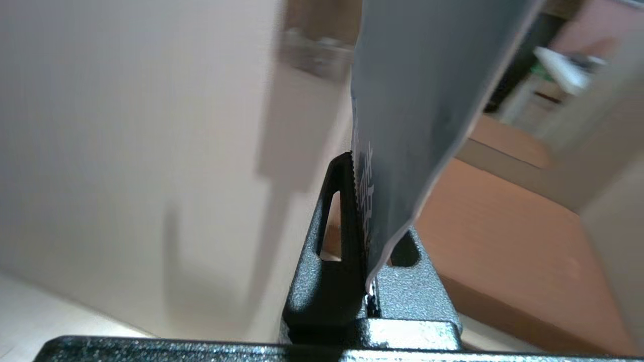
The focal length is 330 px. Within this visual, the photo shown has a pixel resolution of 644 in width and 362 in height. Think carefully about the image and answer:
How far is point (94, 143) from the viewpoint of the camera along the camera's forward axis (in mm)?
455

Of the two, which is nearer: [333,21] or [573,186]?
[333,21]

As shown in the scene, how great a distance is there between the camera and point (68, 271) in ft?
2.46

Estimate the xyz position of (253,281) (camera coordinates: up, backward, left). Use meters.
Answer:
(-0.169, -0.547, 0.115)

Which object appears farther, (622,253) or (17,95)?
(622,253)

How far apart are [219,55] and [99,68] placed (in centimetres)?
16.6

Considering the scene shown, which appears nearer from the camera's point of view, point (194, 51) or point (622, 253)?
point (194, 51)

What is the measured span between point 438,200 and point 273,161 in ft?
1.69

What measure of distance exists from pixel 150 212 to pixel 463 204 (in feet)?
2.21

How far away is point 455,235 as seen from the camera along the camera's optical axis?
69.6cm

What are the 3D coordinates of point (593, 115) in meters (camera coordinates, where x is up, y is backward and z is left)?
(0.162, -0.771, -0.658)

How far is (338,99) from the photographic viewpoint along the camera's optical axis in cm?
31.4

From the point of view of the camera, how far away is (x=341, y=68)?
0.948 feet

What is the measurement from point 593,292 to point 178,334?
3.076ft

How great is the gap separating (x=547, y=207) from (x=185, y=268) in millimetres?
924

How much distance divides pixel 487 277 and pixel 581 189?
0.49 meters

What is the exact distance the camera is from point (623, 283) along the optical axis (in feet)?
2.27

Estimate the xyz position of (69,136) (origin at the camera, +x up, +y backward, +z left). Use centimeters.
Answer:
(6.6, -46.2, 36.4)

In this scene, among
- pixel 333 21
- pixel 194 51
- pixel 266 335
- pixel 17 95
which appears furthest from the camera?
pixel 266 335

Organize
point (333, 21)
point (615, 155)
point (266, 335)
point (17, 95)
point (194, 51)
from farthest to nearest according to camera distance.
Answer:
point (615, 155), point (266, 335), point (17, 95), point (194, 51), point (333, 21)

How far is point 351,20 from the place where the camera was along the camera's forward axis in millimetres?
263

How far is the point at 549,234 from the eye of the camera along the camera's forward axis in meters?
0.79

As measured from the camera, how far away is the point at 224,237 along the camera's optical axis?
0.50m
